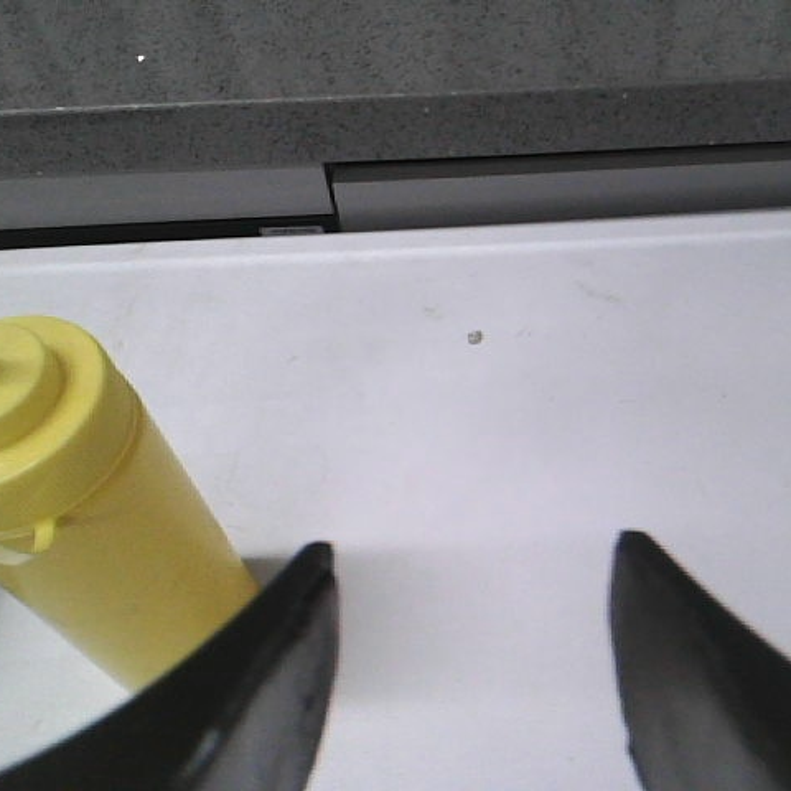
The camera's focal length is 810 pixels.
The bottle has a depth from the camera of 21.2 cm.
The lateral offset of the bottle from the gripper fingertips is 10.6 cm to the left.
